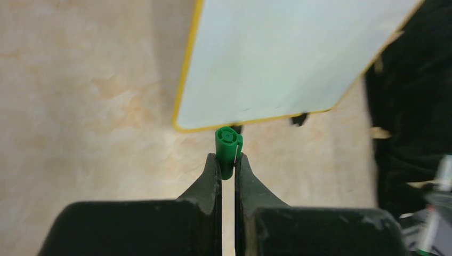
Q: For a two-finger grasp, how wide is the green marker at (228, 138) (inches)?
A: 0.5 in
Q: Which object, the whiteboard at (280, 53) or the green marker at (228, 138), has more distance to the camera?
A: The whiteboard
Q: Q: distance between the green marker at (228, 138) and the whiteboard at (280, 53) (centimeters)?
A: 19.2 cm
